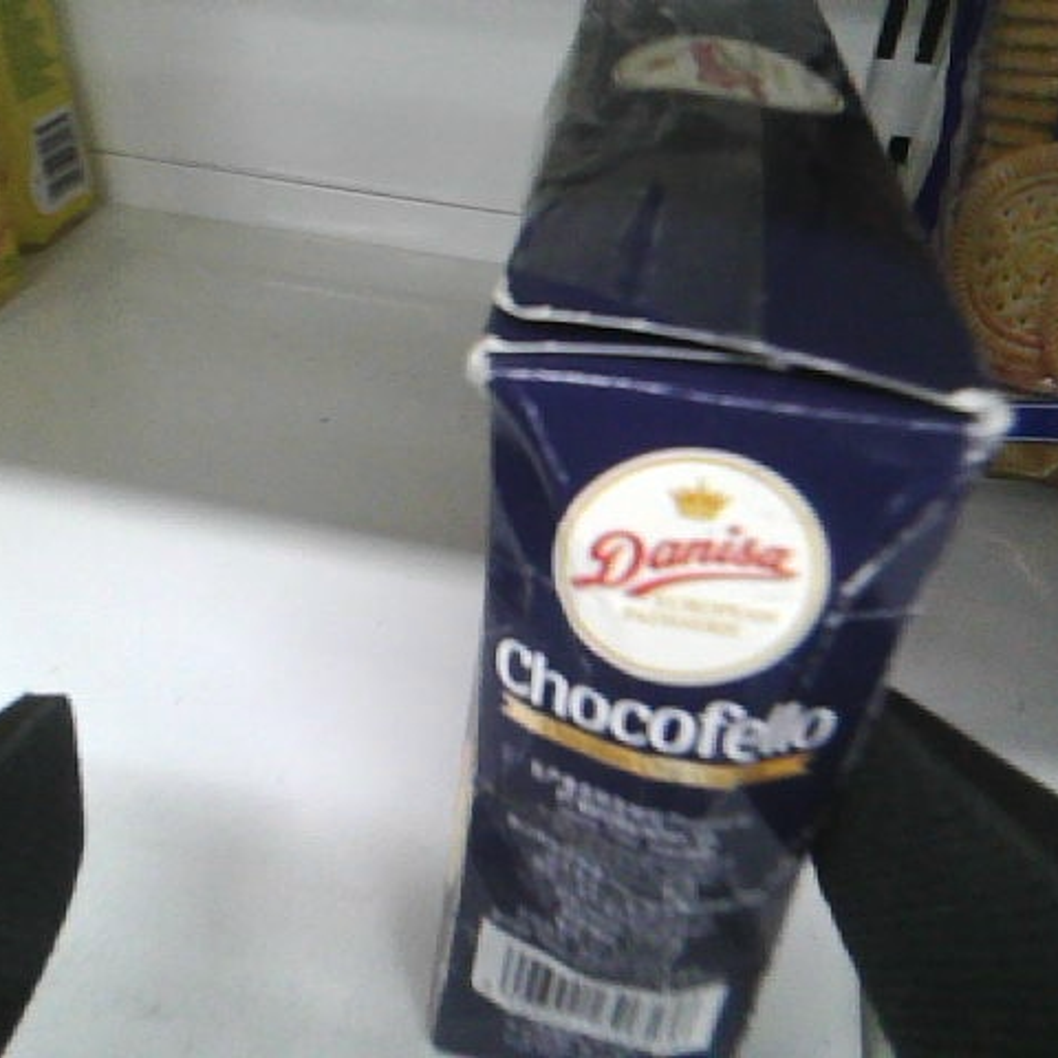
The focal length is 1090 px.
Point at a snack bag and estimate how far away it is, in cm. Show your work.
Location: (748, 417)
Opposite edges: (491, 520), (940, 546)
Size in pixels = sqrt((940 - 491)**2 + (546 - 520)**2) = 450 px
Physical size ~ 3.9 cm
Depth = focal length * physical size / size in pixels = 1090 * 3.9 / 450 = 9.4 cm
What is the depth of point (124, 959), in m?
0.17
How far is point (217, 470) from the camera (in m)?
0.29
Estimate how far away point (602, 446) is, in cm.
9.3
